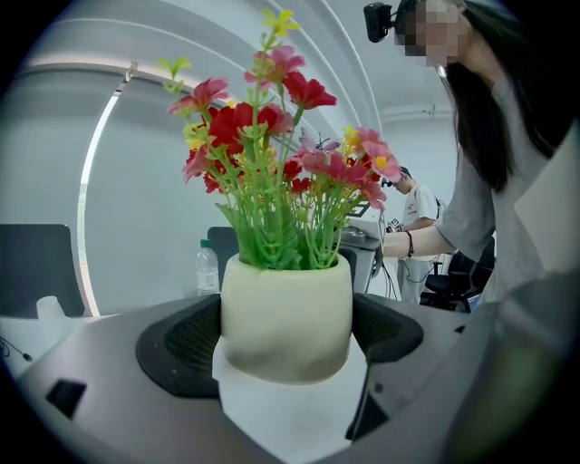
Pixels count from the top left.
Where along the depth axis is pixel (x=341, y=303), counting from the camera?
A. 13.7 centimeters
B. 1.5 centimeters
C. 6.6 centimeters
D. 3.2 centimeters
C
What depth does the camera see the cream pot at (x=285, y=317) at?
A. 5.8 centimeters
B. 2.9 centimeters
A
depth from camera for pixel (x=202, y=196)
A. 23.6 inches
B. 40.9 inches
A
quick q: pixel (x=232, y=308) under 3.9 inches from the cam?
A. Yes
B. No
A
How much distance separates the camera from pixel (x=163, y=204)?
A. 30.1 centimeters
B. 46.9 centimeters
B
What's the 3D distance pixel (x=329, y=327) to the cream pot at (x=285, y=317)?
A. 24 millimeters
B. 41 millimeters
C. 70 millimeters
A
